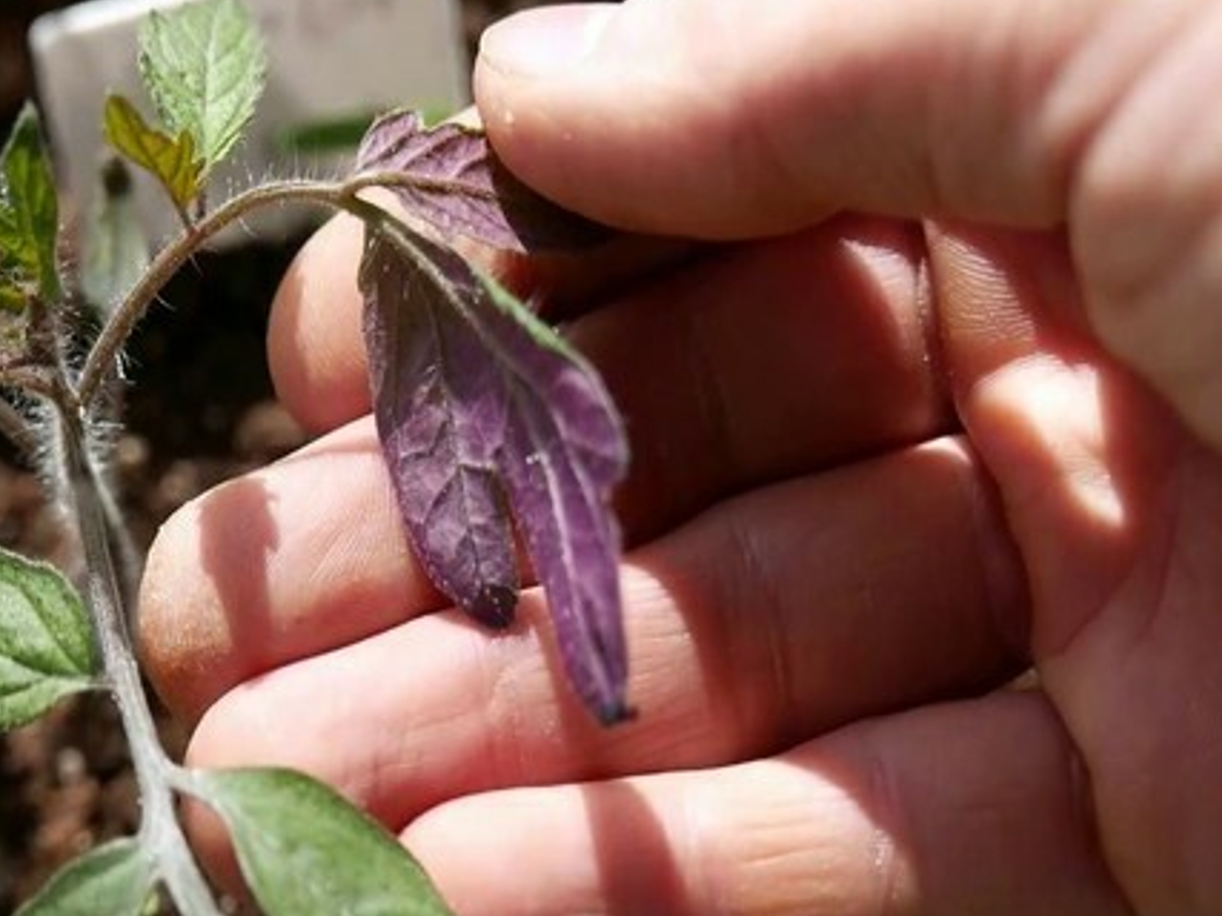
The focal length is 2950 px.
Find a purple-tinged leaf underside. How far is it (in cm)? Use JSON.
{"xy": [499, 453], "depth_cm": 23.6}
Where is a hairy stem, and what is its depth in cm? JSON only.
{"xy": [133, 688], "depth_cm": 24.3}
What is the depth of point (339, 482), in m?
0.266
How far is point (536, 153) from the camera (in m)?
0.244
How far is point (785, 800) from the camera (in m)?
0.259
